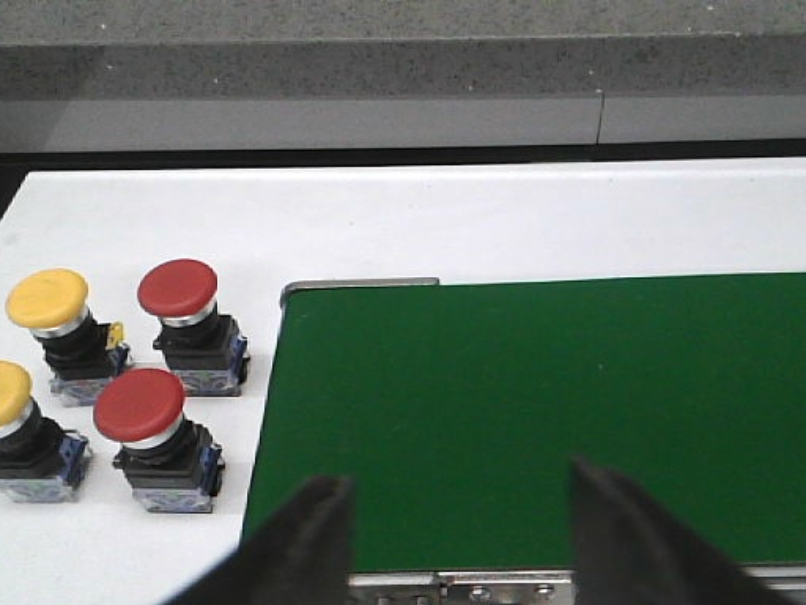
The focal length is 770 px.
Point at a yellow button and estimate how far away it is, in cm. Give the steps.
Pixel: (44, 300)
Endpoints: (7, 299), (85, 299)
Span in the image = 85 − 7 = 78 px
True span ≈ 3.7 cm
Distance = focal length × true span / span in the image = 770 × 3.7 / 78 = 36.5 cm
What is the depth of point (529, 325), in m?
0.365
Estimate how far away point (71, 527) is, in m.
0.379
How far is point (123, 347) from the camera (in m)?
0.427
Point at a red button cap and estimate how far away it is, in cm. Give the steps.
Pixel: (178, 287)
Endpoints: (139, 288), (216, 288)
Span in the image = 216 − 139 = 77 px
True span ≈ 3.7 cm
Distance = focal length × true span / span in the image = 770 × 3.7 / 77 = 37.0 cm
